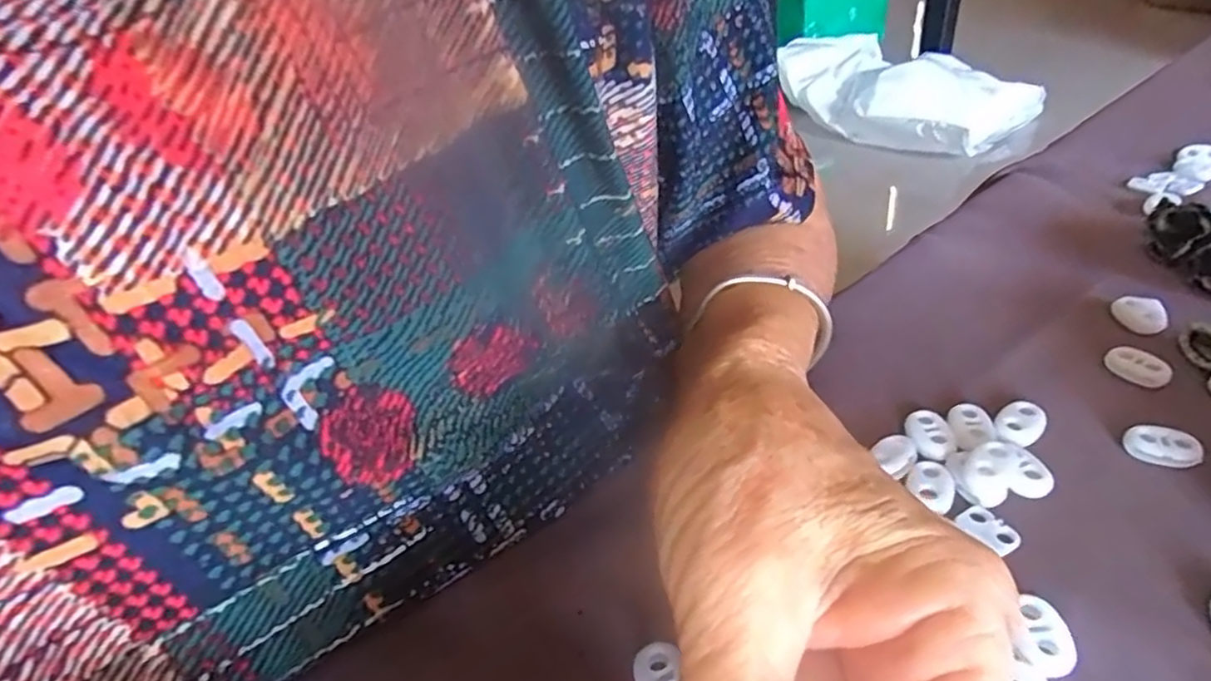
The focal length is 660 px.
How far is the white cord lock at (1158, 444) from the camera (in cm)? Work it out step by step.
Opposite edges: (1121, 438), (1204, 454)
Real span ≈ 2.9 cm
Span in pixels = √((1204 - 1121)² + (454 - 438)²) = 85 px
Distance from the camera = focal length × real span / span in pixels = 660 × 2.9 / 85 = 22.5 cm
